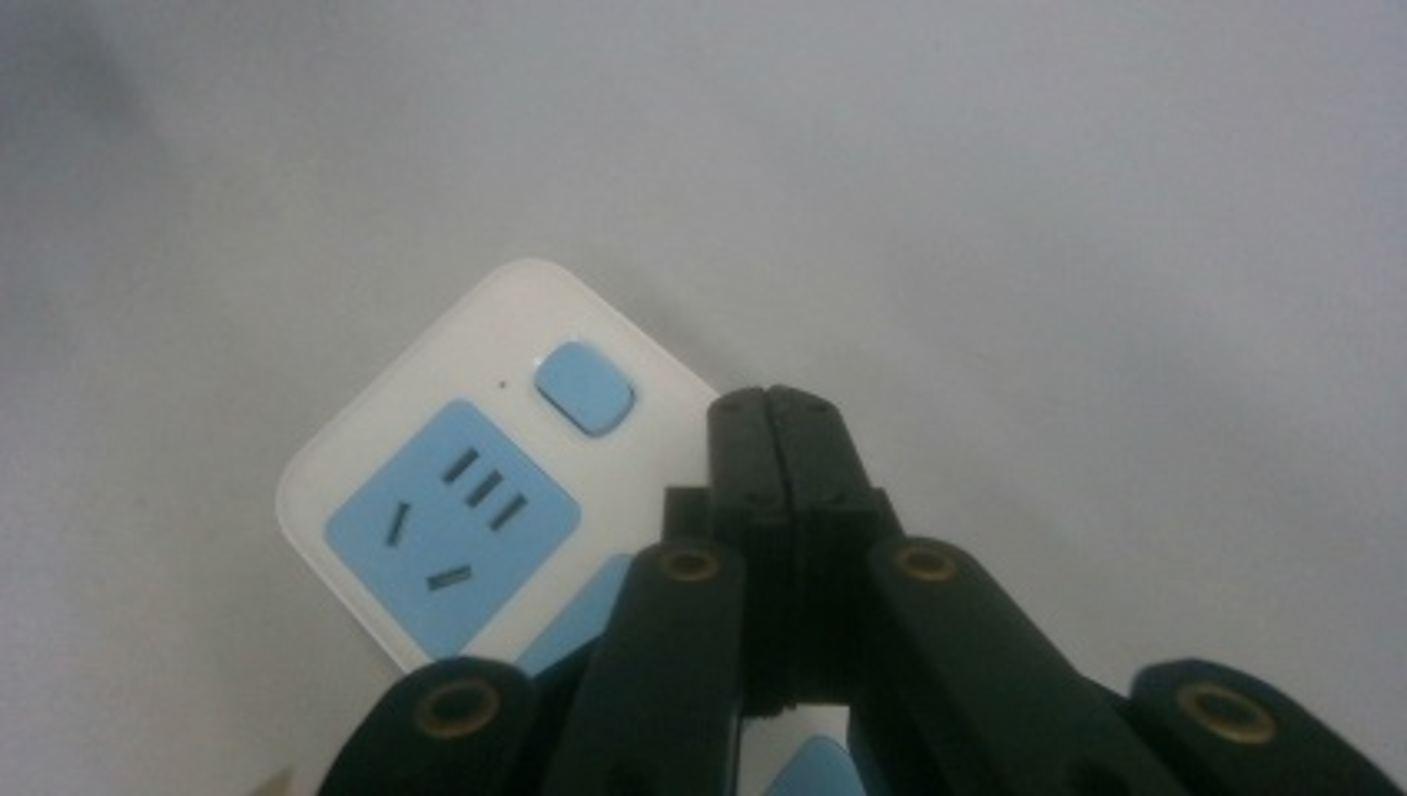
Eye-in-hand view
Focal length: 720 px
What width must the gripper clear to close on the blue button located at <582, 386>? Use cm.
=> About 1.3 cm
